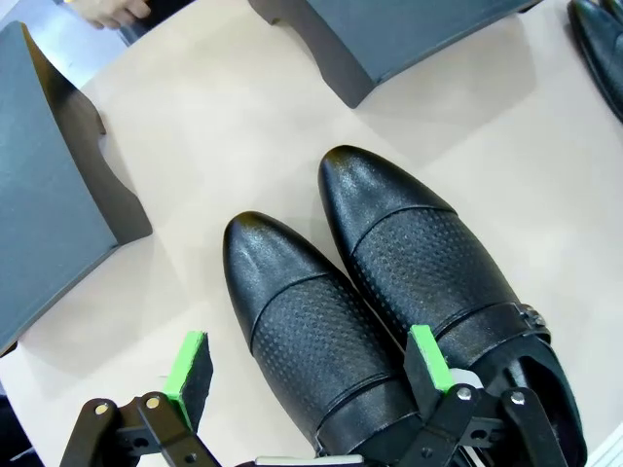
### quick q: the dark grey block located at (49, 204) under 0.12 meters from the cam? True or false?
false

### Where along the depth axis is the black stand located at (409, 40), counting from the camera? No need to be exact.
about 0.20 meters

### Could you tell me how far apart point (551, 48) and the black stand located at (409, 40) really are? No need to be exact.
about 0.19 meters

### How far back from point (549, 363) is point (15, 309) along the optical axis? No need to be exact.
about 0.06 meters

